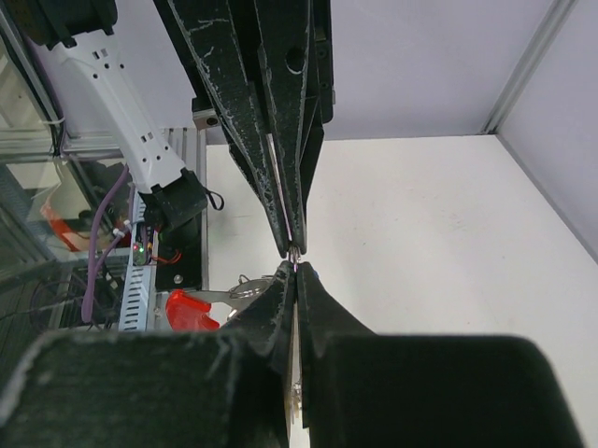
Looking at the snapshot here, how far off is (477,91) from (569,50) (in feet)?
0.605

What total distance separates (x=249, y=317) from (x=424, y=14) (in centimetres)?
79.1

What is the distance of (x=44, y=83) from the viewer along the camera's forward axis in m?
0.660

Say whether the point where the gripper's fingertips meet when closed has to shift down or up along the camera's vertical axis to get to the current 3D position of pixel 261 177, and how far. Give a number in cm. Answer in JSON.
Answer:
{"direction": "up", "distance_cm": 3.8}

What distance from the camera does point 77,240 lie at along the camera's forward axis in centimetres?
103.9

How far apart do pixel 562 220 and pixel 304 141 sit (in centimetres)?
77.6

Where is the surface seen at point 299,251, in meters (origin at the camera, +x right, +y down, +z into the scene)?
(0.000, 0.011, 0.162)

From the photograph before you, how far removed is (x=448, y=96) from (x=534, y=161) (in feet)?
0.814

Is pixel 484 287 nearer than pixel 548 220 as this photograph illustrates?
Yes

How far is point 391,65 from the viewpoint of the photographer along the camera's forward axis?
0.774m

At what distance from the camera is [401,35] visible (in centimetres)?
72.4

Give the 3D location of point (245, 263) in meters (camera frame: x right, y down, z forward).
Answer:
(-0.091, 0.061, 0.601)

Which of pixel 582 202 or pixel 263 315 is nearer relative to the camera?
pixel 263 315

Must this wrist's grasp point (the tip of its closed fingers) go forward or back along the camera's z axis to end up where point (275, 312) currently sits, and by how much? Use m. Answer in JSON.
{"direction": "back", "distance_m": 0.059}

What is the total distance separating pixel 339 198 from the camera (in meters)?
0.716

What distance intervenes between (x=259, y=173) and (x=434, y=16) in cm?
73.2

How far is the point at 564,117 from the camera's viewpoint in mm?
741

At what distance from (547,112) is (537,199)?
0.193 m

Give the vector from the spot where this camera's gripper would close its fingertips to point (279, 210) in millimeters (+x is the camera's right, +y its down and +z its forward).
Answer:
(-7, -25, 8)

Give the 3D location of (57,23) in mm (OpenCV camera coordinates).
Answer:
(-257, -215, 380)

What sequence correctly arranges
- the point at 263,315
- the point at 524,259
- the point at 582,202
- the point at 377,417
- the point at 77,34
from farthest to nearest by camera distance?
the point at 582,202 → the point at 524,259 → the point at 77,34 → the point at 263,315 → the point at 377,417

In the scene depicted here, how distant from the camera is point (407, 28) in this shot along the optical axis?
0.716 meters

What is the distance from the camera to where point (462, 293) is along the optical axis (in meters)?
0.601

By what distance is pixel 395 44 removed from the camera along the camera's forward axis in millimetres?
738

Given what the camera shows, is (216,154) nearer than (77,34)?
No

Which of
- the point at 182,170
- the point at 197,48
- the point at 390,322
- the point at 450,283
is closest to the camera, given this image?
the point at 197,48

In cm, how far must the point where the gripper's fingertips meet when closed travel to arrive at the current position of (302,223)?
2.1
